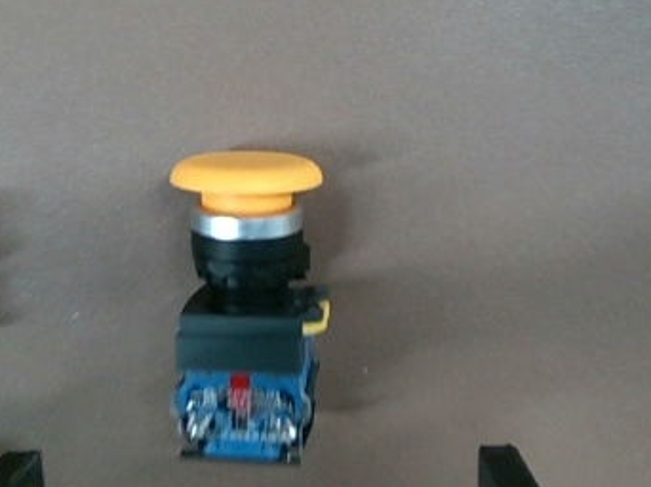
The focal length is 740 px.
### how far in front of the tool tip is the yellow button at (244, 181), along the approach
~25mm.

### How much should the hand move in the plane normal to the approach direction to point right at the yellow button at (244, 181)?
5mm to the left, 60mm up.

